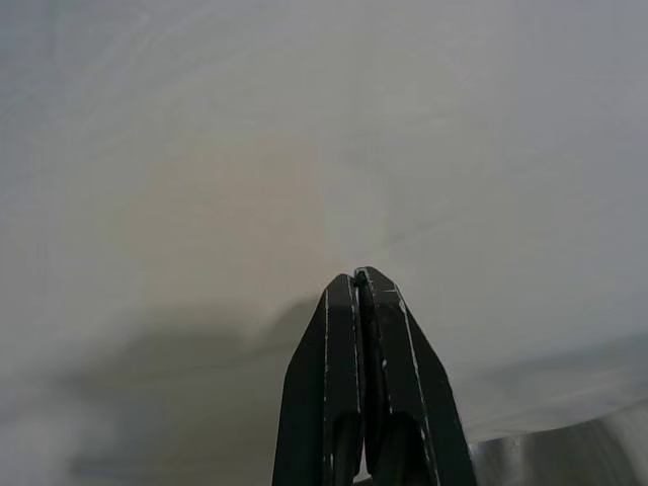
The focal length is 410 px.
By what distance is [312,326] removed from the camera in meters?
0.082

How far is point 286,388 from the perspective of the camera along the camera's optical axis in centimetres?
7.0

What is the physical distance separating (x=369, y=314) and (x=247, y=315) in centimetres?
7.6

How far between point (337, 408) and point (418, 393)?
0.52 inches

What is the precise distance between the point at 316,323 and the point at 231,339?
0.245ft

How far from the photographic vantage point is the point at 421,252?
0.465 feet

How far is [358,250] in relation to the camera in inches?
5.66

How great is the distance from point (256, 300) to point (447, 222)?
0.072 m

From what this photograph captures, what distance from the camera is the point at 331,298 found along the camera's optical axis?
3.45 inches

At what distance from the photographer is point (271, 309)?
14.6cm

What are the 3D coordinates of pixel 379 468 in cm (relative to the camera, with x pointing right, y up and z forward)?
(0.9, -3.9, 7.0)

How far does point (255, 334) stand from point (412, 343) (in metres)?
0.085

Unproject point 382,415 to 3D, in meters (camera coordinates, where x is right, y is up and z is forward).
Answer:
(0.009, -0.029, 0.068)

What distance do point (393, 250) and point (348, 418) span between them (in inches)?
3.31

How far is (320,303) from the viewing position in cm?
8.8

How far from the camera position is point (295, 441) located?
6.3 cm

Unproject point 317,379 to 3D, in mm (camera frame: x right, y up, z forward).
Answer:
(-2, -24, 71)

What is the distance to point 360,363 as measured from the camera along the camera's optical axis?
0.074 meters
